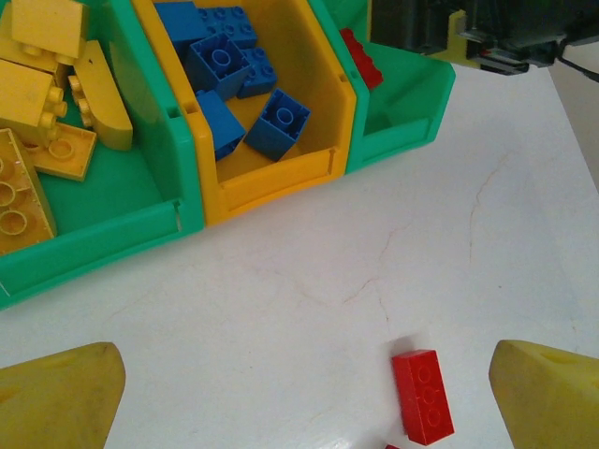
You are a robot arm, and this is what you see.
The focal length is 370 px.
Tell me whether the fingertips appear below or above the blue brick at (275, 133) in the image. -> below
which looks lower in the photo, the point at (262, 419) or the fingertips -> the point at (262, 419)
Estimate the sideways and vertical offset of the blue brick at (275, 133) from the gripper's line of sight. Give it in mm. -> left 20mm, up 17mm
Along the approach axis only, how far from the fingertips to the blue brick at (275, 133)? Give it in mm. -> 194mm
